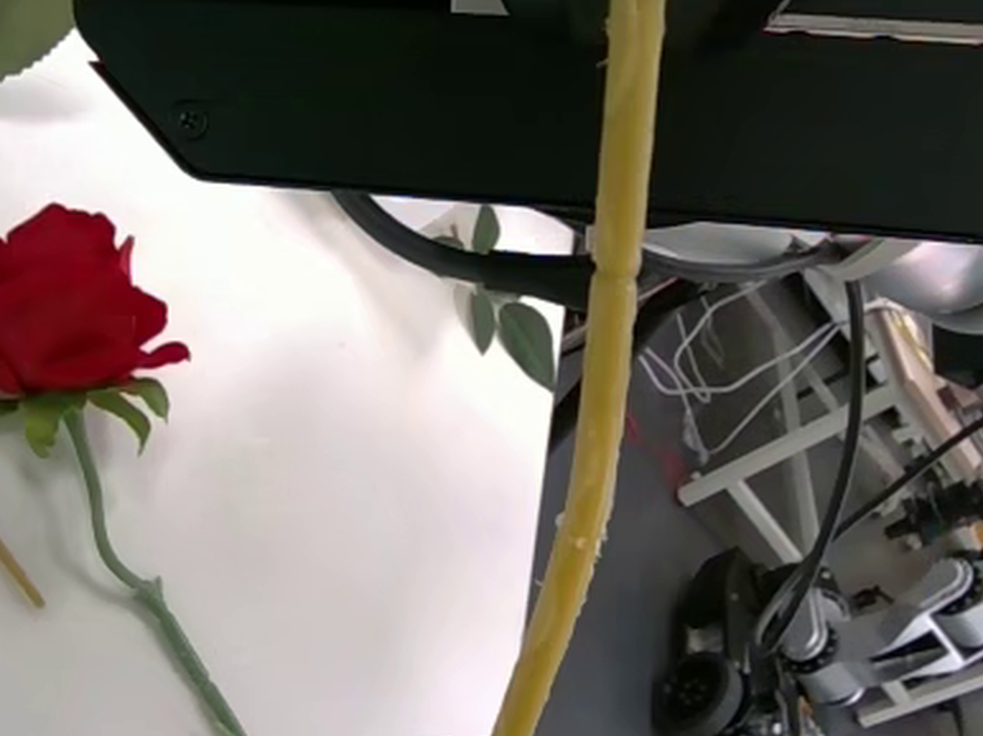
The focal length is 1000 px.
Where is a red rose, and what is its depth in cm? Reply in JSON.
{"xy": [59, 301], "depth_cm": 33.1}
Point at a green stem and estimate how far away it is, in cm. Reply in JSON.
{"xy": [154, 594], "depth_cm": 36.4}
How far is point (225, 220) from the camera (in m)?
0.526
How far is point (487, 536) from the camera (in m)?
0.571
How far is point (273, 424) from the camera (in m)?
0.473
